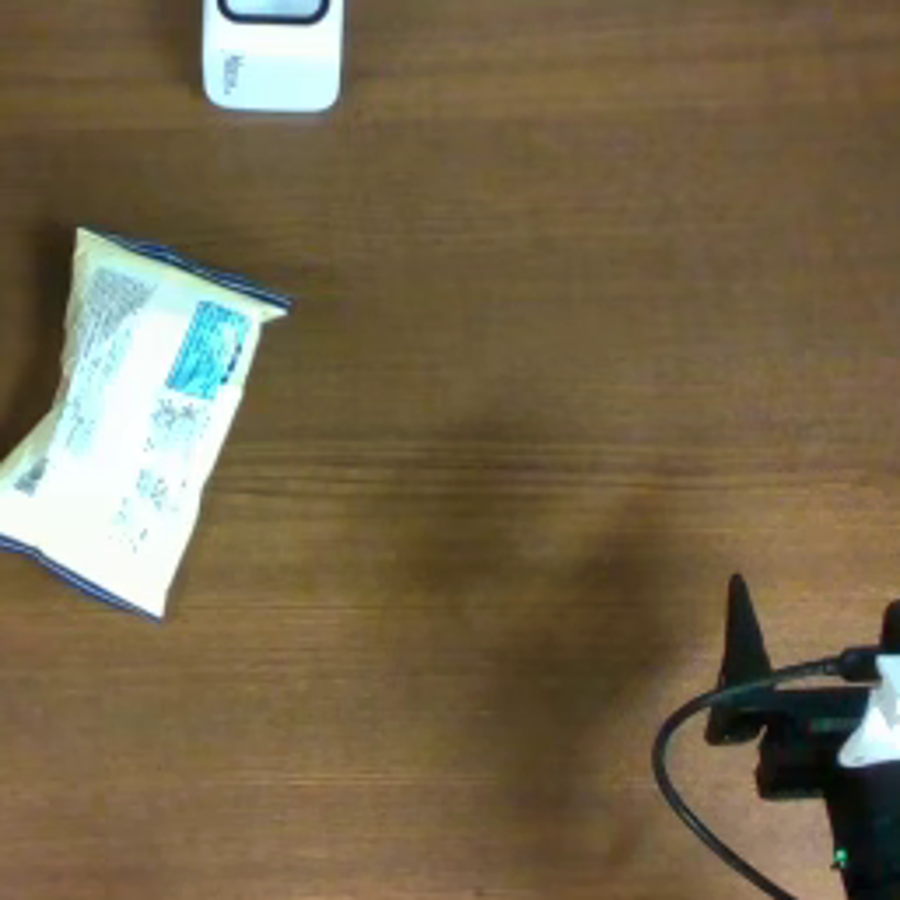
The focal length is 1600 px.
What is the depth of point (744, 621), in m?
0.75
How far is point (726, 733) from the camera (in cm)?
73.6
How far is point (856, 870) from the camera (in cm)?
69.1
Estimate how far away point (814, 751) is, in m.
0.70
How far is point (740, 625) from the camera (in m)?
0.75
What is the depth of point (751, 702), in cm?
70.9
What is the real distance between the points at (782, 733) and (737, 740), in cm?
4.2
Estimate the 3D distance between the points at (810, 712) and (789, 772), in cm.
3.6
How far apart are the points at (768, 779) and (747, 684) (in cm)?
5.0
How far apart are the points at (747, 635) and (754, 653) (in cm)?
1.2
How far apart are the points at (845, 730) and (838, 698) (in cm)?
1.4
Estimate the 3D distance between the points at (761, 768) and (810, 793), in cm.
2.7
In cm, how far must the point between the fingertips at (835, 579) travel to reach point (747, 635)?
7.0
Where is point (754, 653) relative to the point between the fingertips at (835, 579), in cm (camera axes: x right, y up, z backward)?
-5.4, -2.9, 4.8
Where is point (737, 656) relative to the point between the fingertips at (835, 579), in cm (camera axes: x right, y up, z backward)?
-6.2, -3.0, 4.9
